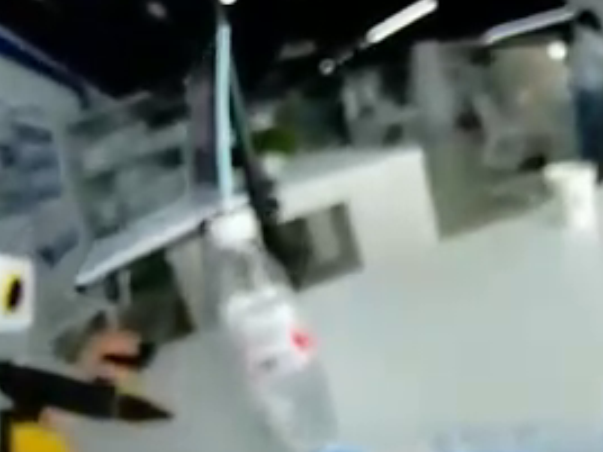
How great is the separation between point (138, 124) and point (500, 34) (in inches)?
144.07

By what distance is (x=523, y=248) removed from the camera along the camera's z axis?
1.918 feet

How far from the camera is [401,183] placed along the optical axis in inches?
82.28

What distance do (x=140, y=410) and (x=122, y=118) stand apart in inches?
183.85

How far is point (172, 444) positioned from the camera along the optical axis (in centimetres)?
40.5

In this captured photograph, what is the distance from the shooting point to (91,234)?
13.483 ft

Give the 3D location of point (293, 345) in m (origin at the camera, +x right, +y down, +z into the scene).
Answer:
(-0.008, 0.082, 0.330)

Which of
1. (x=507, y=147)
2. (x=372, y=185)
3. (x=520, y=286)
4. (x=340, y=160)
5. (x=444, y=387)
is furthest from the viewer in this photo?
(x=507, y=147)

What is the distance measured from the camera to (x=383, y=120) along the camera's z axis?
4762 mm

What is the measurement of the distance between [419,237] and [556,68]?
8.843 ft

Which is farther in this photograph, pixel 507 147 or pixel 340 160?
pixel 507 147

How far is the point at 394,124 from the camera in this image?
15.592 ft

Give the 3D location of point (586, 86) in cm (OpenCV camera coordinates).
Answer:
(197.7, -109.6, 293.8)

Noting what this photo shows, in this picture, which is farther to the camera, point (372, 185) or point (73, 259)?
point (73, 259)

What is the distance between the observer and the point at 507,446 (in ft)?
0.81

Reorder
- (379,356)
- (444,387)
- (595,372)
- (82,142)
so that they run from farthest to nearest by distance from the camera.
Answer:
1. (82,142)
2. (379,356)
3. (444,387)
4. (595,372)

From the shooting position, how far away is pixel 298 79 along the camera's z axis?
467.7 centimetres

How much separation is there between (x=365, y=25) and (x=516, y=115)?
1.88m

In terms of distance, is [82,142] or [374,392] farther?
[82,142]

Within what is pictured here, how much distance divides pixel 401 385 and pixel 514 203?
3.47 metres

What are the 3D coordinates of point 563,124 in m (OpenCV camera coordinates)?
(2.110, -0.907, 3.487)

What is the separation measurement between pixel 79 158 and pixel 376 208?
3.51 m

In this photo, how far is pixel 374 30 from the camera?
15.030 ft
